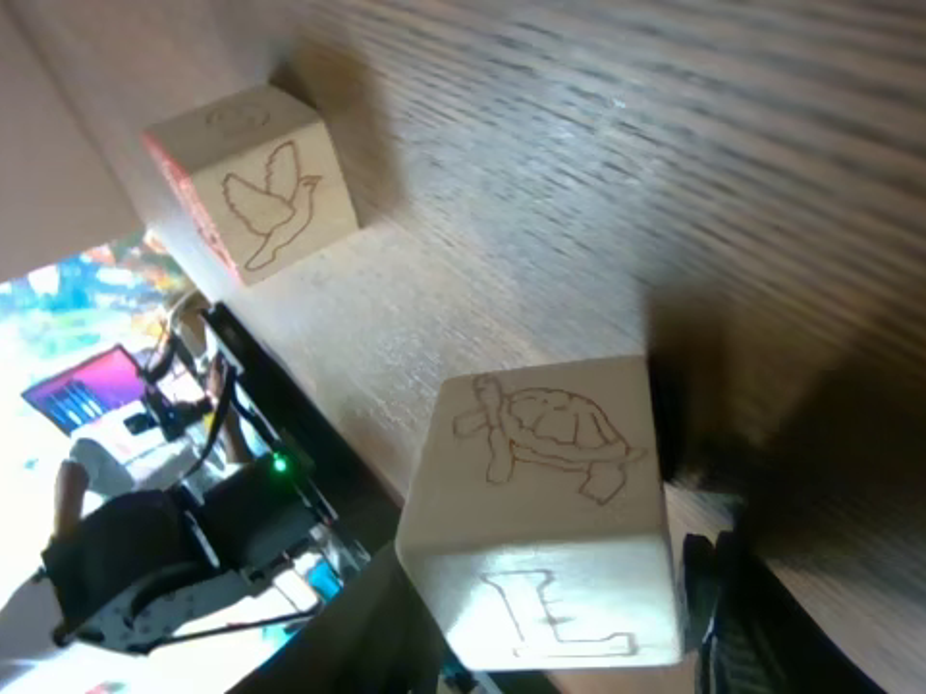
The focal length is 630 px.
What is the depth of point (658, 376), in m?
0.089
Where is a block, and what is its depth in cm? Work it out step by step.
Pixel: (535, 552)
Edges: (395, 541), (665, 507)
Size in the image = sqrt((665 - 395)^2 + (541 - 507)^2) = 272 px
True size ≈ 3.1 cm
Depth = focal length * true size / size in the image = 630 * 3.1 / 272 = 7.2 cm
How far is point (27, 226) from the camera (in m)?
0.717
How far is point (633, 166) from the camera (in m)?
0.071
